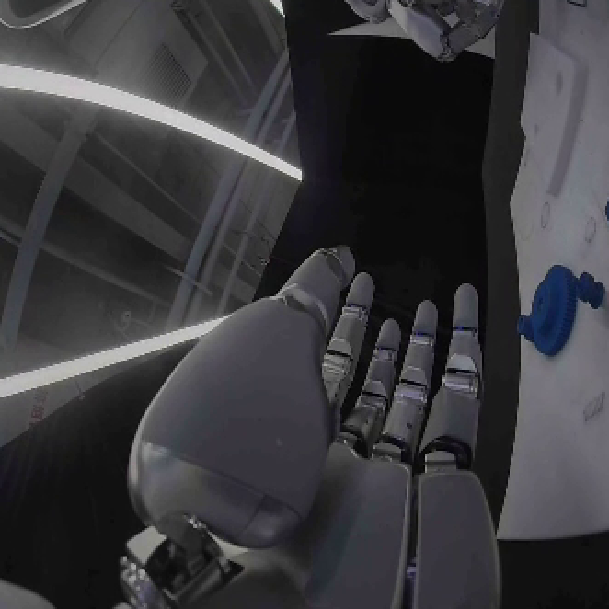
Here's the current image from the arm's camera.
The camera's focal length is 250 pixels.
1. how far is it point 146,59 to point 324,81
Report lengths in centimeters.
188.1 centimeters
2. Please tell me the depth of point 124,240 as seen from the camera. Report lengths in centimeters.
192.0 centimeters
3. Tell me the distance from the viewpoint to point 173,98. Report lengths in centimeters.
199.9 centimeters
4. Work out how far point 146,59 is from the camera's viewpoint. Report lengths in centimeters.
166.0 centimeters
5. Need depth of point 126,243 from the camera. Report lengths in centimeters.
194.3 centimeters
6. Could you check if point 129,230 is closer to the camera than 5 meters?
yes
